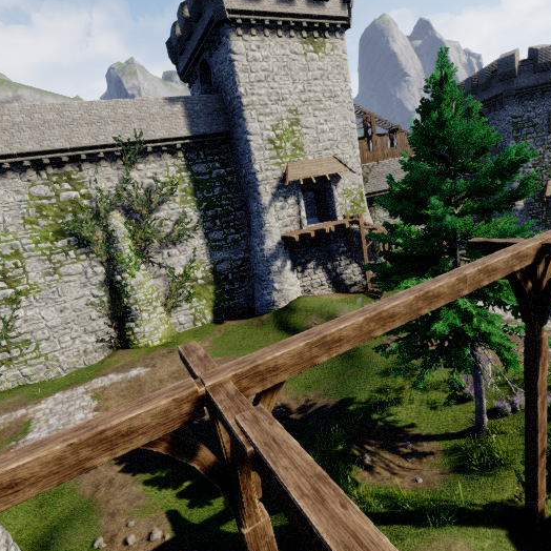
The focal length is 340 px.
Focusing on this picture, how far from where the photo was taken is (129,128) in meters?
22.1

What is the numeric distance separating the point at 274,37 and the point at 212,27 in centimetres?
416

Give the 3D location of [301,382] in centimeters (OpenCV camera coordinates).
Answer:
(131, 545, 1705)

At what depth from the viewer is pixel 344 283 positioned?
27955 mm

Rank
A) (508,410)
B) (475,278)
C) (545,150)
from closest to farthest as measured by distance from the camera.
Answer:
1. (475,278)
2. (508,410)
3. (545,150)

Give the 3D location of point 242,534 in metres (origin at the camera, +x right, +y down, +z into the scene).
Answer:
(-0.37, 2.93, 3.75)

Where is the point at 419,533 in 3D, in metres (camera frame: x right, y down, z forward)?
(3.29, 5.93, 7.59)

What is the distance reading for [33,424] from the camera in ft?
53.8

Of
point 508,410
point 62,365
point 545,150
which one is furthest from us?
point 545,150

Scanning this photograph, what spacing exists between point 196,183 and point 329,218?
10980 mm

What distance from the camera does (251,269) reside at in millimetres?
27819

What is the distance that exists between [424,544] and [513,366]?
4.45m

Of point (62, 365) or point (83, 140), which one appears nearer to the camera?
point (83, 140)

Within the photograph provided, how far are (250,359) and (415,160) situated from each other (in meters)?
7.72

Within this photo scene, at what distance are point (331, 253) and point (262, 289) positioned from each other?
6.77m

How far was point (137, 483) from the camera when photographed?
1181 cm

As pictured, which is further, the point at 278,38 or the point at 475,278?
the point at 278,38

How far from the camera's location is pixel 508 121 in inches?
1223

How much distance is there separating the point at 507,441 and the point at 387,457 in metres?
3.65

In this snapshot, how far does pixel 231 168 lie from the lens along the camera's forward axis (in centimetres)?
2601

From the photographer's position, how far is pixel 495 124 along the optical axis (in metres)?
32.9

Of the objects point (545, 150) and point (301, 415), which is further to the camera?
point (545, 150)

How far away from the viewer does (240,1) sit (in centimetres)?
2141
